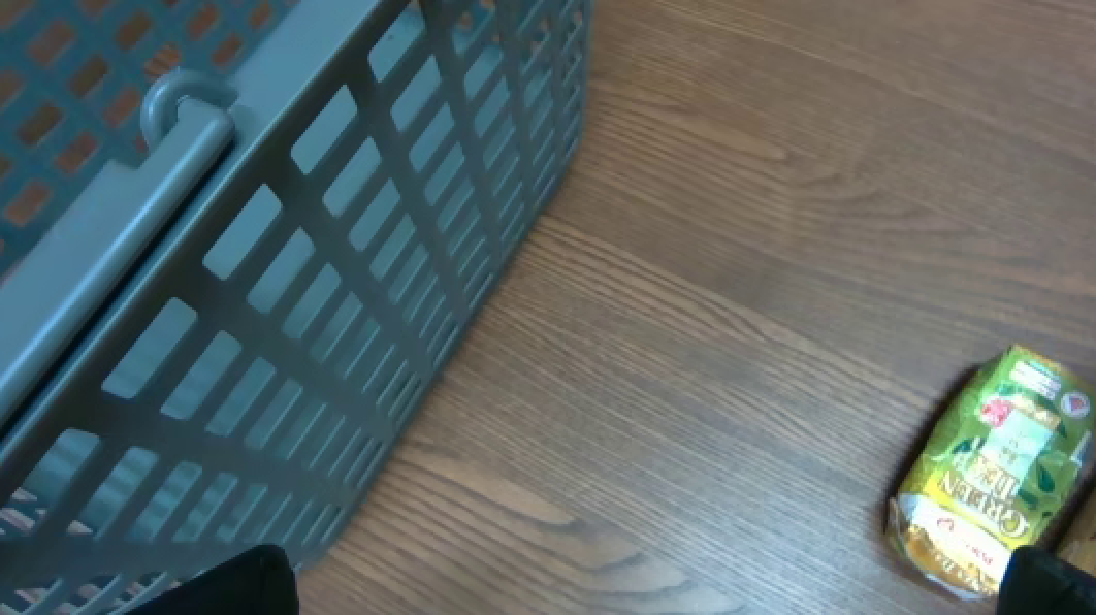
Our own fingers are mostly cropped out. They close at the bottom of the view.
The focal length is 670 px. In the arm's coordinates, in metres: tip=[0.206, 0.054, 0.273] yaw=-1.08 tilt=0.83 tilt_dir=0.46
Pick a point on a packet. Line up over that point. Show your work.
Packet: at (987, 488)
Spot straight below the gripper: (615, 604)
Gap right in the image ≈ 0.191 m
Gap up in the image ≈ 0.057 m
Image right, in the arm's axes = (cos(yaw), sin(yaw)) = (cos(-1.08), sin(-1.08)) = (0.471, -0.882)
Image up, in the arm's axes = (-sin(yaw), cos(yaw)) = (0.882, 0.471)
Move = gap right × image right + gap up × image up = 0.191 × (0.471, -0.882) + 0.057 × (0.882, 0.471) = (0.140, -0.142) m
New position = tip + move = (0.206, 0.054) + (0.140, -0.142) = (0.346, -0.088) m
Length of the move = √(0.140² + (-0.142)²) = 0.199 m
Lined up before moving (within 0.02 m)? 0.199 ≥ 0.02, so no
